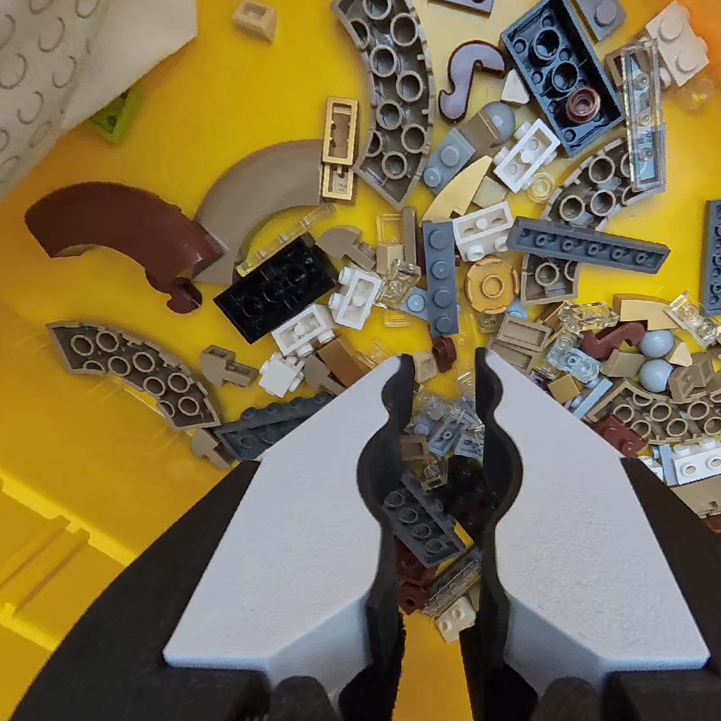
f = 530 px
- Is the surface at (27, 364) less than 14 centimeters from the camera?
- No.
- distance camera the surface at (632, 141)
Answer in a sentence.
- Seen from the camera, the surface at (632, 141) lies at a depth of 12.5 centimeters.
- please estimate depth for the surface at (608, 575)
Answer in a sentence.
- From the viewpoint of this photo, the surface at (608, 575) is 6.6 centimeters away.
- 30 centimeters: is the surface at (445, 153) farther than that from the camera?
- No.
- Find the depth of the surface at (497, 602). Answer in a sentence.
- The distance from the camera to the surface at (497, 602) comes out to 6.6 centimeters.
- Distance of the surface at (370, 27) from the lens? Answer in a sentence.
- The surface at (370, 27) is at a depth of 13.6 centimeters.
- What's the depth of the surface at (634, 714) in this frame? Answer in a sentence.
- The range from the camera to the surface at (634, 714) is 5.1 centimeters.
